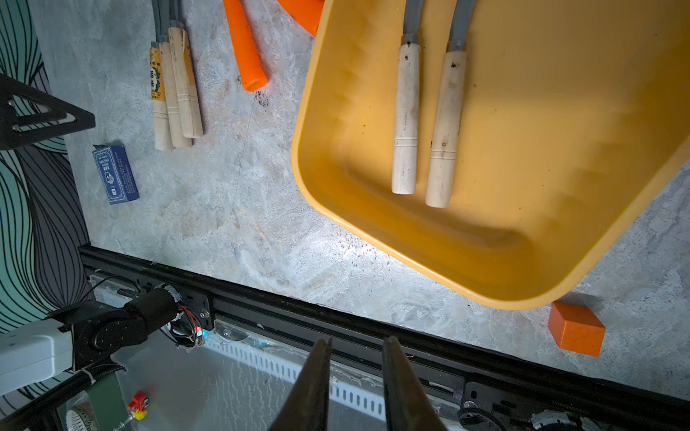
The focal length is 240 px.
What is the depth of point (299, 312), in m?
0.37
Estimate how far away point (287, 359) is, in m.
0.39
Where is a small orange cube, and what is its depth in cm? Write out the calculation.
Position in the image: (576, 328)
Opposite edges: (571, 351), (581, 306)
Size in the image = sqrt((581 - 571)^2 + (351 - 306)^2) = 46 px
True size ≈ 4.0 cm
Distance from the camera = focal length * true size / size in the image = 240 * 4.0 / 46 = 20.9 cm
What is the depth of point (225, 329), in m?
0.43
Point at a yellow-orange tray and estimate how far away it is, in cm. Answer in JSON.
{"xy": [522, 149], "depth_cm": 22.2}
